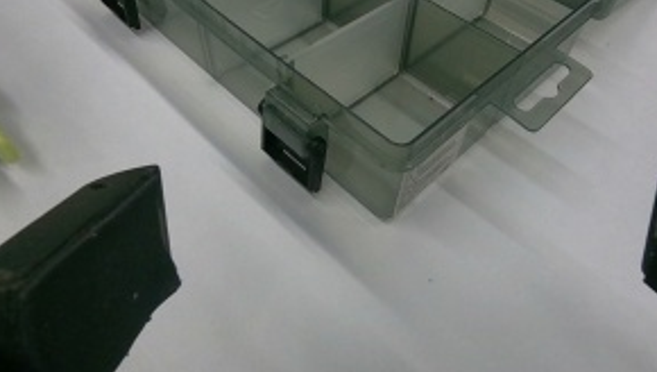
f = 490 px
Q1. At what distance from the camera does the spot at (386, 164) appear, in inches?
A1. 5.5 in

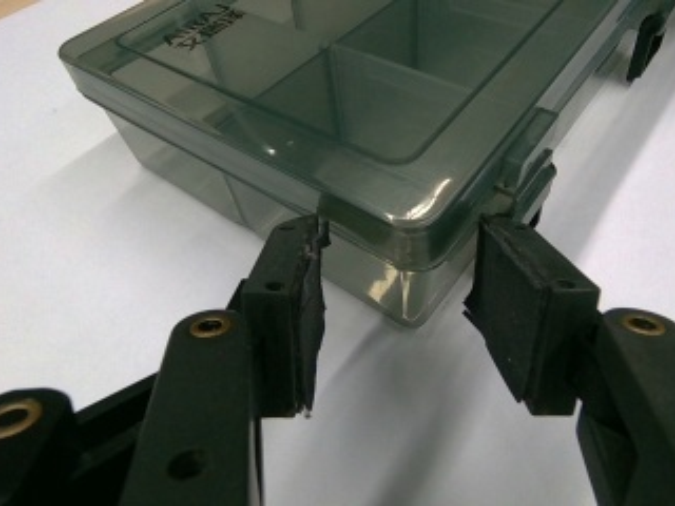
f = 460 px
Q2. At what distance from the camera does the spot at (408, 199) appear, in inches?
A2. 3.4 in

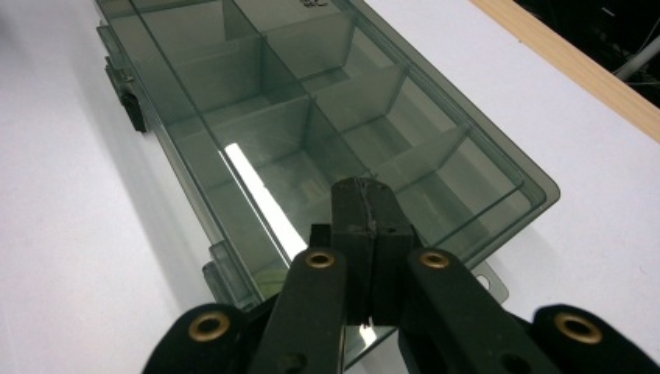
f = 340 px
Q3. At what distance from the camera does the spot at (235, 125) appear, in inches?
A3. 5.7 in

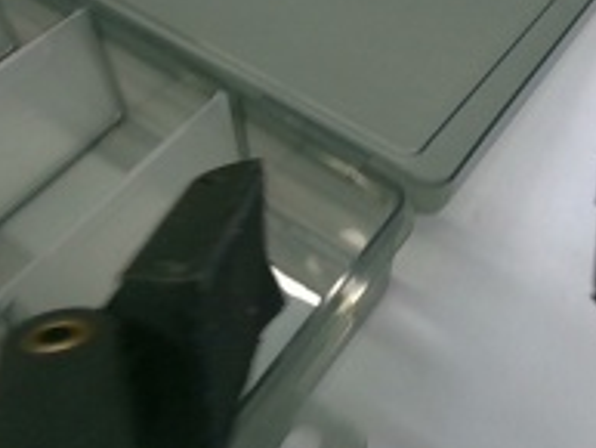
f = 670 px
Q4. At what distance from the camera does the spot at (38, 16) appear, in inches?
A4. 8.0 in

